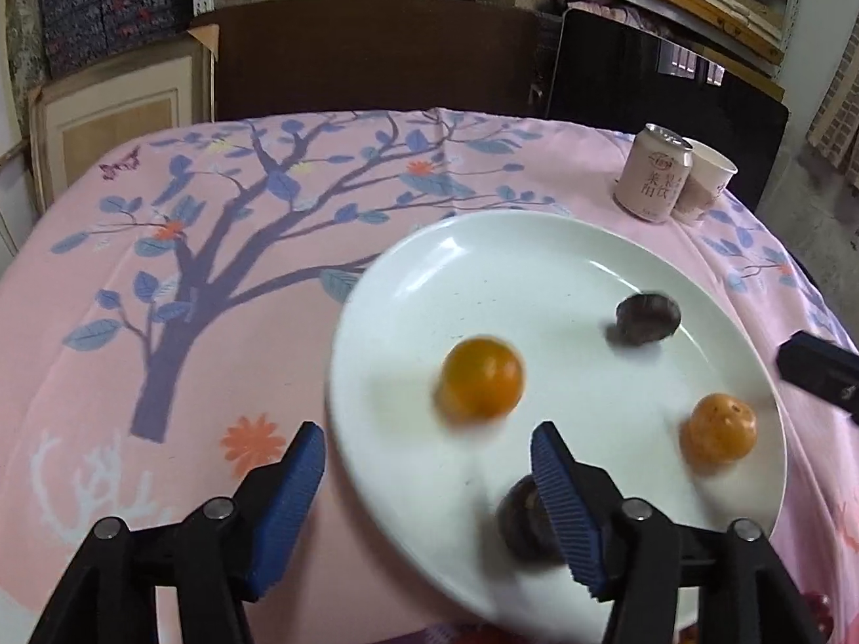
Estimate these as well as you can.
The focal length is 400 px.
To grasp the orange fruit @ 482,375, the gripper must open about 3.5 cm.
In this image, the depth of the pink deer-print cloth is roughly 19.3 cm.
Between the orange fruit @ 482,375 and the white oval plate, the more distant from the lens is the white oval plate.
